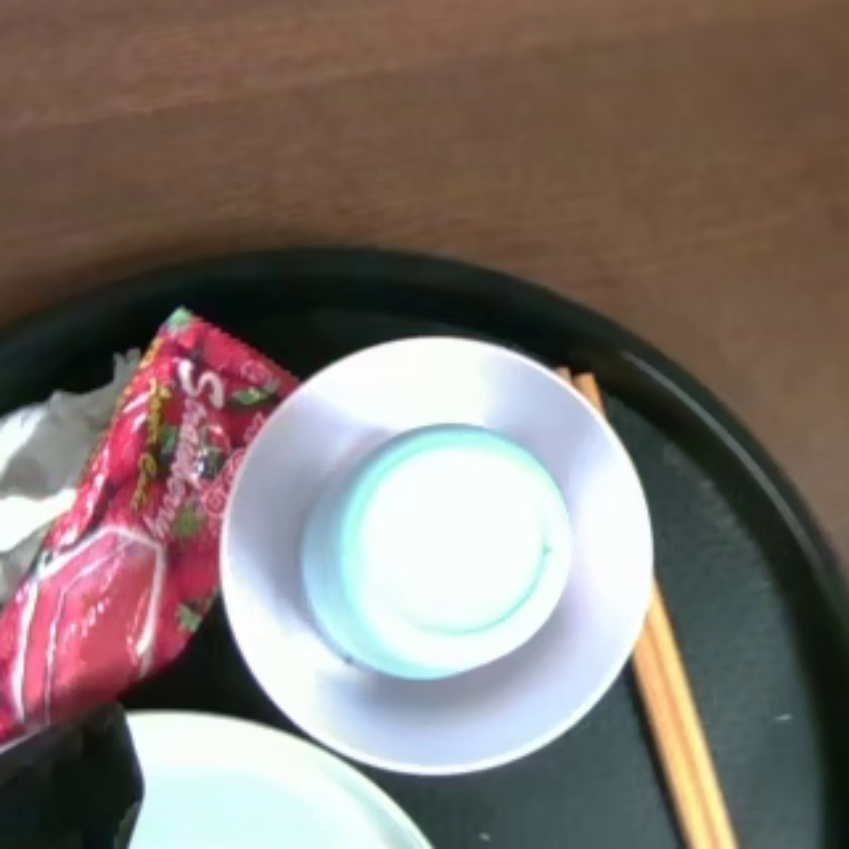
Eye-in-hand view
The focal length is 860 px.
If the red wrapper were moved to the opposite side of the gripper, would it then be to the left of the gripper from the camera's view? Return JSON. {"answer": "no"}
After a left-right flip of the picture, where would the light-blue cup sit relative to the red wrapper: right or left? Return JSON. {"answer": "left"}
